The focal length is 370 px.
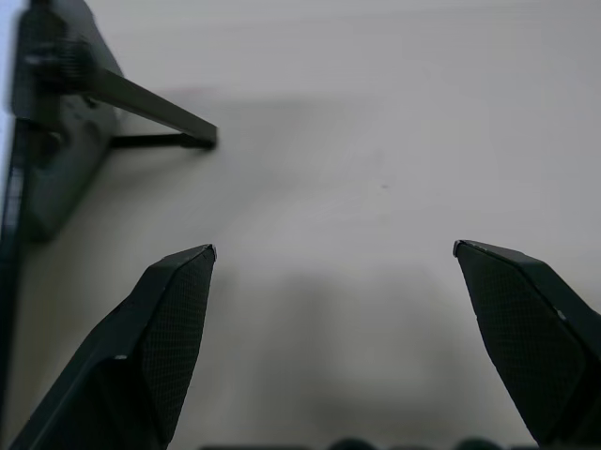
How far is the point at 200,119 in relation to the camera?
0.162m

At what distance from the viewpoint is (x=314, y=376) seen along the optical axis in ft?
0.351

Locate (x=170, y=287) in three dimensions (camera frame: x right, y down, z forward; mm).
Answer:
(-24, 12, 71)

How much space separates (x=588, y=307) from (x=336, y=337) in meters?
0.067

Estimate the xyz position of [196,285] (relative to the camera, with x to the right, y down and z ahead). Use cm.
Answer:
(-2.3, 1.4, 8.7)

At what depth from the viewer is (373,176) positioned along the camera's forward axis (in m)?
0.165

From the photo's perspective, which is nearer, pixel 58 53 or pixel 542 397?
pixel 542 397

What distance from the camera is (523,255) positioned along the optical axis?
0.266ft

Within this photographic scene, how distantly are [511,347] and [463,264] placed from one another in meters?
0.026

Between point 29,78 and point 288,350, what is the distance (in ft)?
0.330

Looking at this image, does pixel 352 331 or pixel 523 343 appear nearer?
pixel 523 343

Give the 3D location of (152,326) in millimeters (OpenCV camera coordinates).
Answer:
(-25, 18, 63)

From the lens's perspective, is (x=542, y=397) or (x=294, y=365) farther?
(x=294, y=365)

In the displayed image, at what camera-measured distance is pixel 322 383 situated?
0.106 m

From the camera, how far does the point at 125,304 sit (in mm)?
66

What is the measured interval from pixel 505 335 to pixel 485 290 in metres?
0.012

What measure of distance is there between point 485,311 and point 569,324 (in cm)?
2.5

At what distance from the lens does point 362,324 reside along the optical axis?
11.8 cm

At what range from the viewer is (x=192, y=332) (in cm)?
8.3

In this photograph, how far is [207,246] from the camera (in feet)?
0.320
